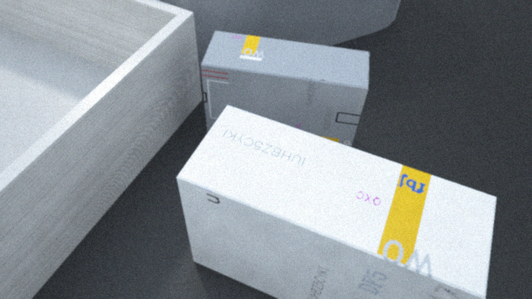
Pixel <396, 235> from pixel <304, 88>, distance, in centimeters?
10.9

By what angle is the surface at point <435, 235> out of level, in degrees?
0

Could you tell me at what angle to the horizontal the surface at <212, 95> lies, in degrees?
90

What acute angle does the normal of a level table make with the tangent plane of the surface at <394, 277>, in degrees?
0

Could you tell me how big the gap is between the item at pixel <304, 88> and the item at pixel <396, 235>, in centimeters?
3.9

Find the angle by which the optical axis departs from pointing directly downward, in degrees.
39

